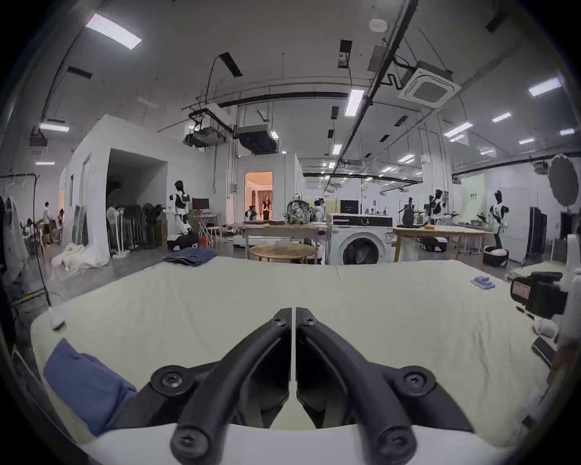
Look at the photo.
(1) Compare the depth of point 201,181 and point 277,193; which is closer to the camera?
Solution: point 201,181
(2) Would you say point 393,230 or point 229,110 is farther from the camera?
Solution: point 229,110
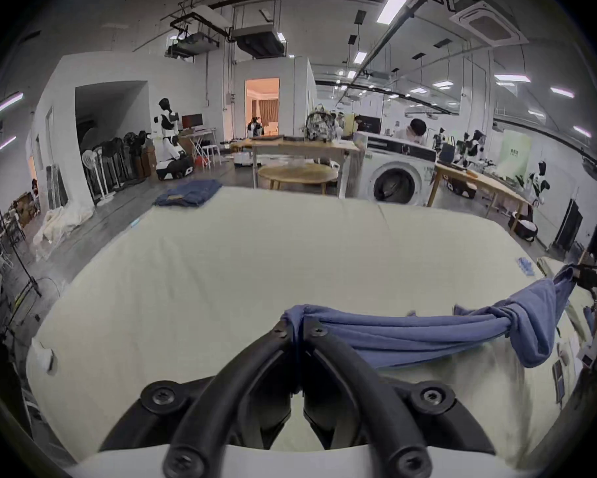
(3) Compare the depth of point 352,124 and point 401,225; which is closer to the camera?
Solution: point 401,225
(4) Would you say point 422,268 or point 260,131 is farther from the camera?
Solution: point 260,131
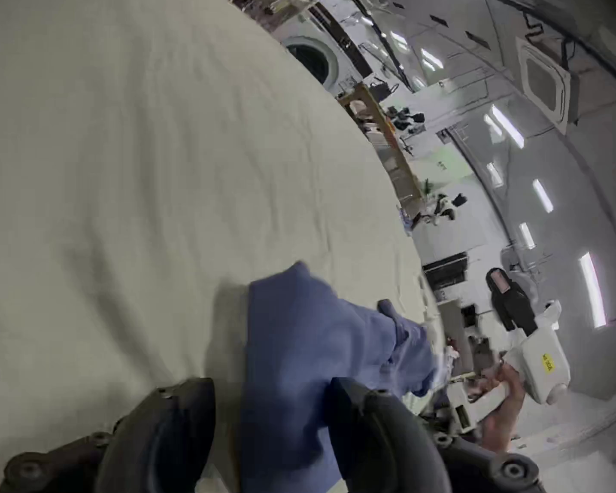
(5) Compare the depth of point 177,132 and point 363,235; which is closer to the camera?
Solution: point 177,132
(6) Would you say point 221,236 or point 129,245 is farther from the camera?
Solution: point 221,236
